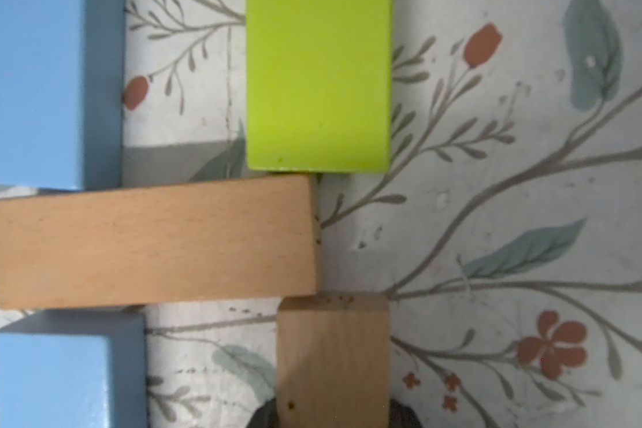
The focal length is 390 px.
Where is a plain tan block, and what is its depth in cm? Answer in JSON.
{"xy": [214, 240], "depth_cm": 8.4}
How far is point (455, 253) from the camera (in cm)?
9.4
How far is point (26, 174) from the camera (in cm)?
8.6
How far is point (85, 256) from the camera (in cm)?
8.7
